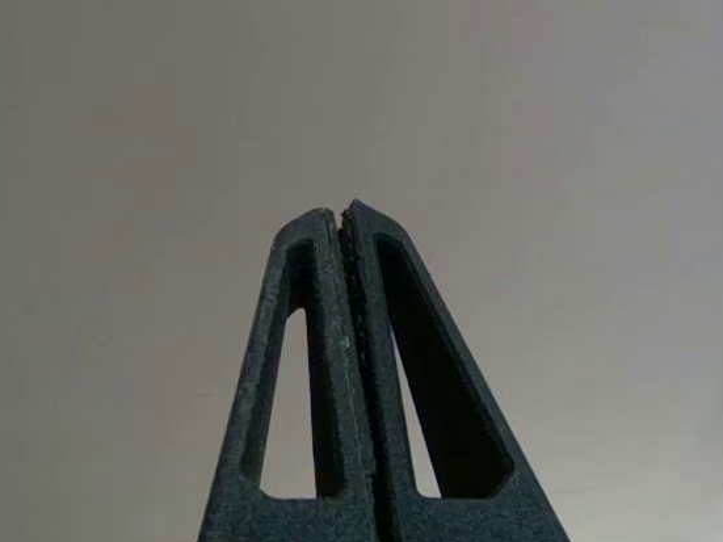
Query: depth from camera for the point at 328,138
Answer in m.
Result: 0.582 meters
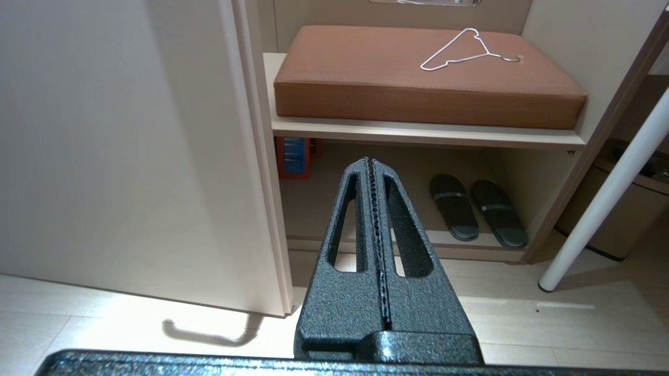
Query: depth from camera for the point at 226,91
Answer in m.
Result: 0.477 meters
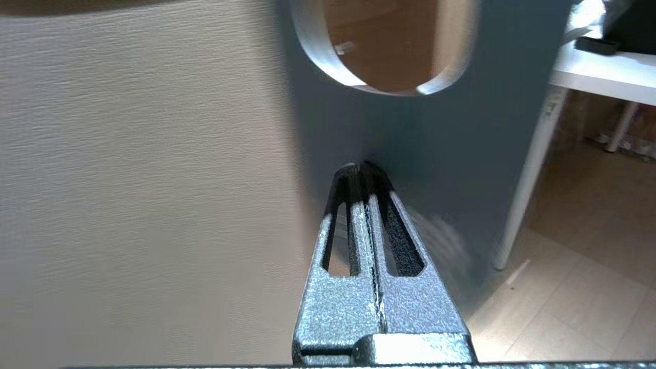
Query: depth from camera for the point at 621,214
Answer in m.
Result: 1.298 meters
